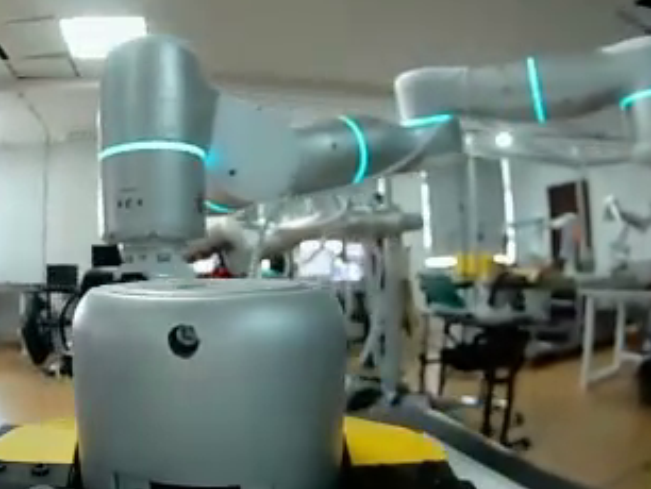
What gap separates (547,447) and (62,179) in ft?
15.374

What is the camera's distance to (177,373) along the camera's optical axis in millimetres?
63

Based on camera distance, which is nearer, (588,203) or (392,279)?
(392,279)

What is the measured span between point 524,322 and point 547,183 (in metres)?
3.557

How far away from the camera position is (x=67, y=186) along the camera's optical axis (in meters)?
4.007

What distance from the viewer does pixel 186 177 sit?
360 millimetres

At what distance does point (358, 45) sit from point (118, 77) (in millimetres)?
3311

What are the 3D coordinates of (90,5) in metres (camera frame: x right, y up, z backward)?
(-1.412, 1.538, -2.274)

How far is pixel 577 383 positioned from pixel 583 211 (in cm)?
247.9

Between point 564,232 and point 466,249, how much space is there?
1.375 metres

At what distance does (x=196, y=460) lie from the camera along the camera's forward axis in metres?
0.063

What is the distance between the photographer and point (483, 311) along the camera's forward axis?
219.4cm

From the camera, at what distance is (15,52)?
2.592 m

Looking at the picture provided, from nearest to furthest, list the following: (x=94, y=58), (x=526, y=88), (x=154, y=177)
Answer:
(x=154, y=177), (x=526, y=88), (x=94, y=58)

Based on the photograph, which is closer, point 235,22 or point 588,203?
point 235,22

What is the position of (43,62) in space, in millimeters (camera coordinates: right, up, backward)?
(-2187, 1482, -2873)

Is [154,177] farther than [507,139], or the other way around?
[507,139]

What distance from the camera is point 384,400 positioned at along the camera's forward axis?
2.185 meters

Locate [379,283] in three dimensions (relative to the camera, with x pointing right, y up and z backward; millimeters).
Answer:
(280, -199, -2288)

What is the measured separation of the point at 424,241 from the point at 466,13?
3071mm

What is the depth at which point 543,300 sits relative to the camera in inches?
183.37

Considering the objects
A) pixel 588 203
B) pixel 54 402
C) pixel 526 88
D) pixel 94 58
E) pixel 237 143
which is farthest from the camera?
pixel 588 203

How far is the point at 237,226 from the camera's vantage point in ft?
5.027
